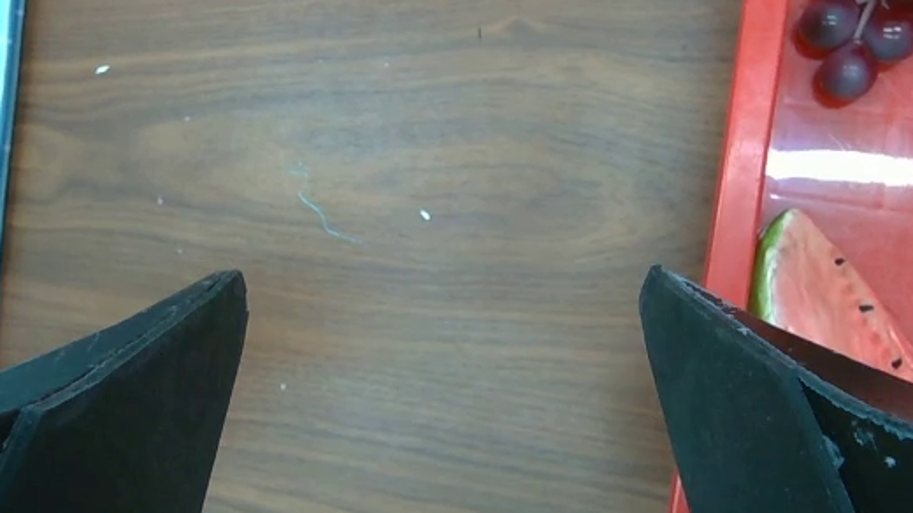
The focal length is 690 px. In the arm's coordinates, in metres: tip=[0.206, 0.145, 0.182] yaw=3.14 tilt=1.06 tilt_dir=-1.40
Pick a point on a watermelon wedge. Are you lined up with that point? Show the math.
Watermelon wedge: at (810, 290)
Spot straight below the gripper: (560, 301)
Error right in the image ≈ 0.097 m
Error up in the image ≈ 0.002 m
Image right, in the arm's axes = (cos(yaw), sin(yaw)) = (cos(3.14), sin(3.14)) = (-1.000, 0.002)
Image up, in the arm's axes = (-sin(yaw), cos(yaw)) = (-0.002, -1.000)
Move = error right × image right + error up × image up = 0.097 × (-1.000, 0.002) + 0.002 × (-0.002, -1.000) = (-0.097, -0.002) m
Goal = tip + move = (0.206, 0.145) + (-0.097, -0.002) = (0.109, 0.143) m
Distance to move = √((-0.097)² + (-0.002)²) = 0.097 m
Lined up (within 0.02 m)? 0.097 ≥ 0.02, so no
